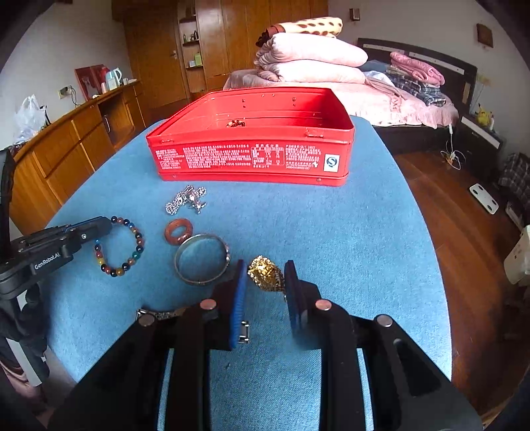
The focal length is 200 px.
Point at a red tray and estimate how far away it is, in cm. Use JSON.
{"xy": [297, 133], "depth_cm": 18.2}
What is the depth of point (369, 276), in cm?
14.1
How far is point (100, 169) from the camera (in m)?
0.332
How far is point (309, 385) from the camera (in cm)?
9.2
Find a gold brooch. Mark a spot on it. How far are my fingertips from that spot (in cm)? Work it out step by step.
Where the fingertips would meet: at (267, 273), depth ≈ 12.9 cm
Gold brooch: at (264, 273), depth ≈ 11.9 cm
Forward = object depth - fingertip depth = 11.9 - 12.9 = -1.0 cm
Right of the fingertips ≈ -0.2 cm
Down from the fingertips ≈ -0.3 cm
Straight-line distance = √(forward² + right² + down²) = √((-1.0)² + (-0.2)² + (-0.3)²) = 1.1 cm
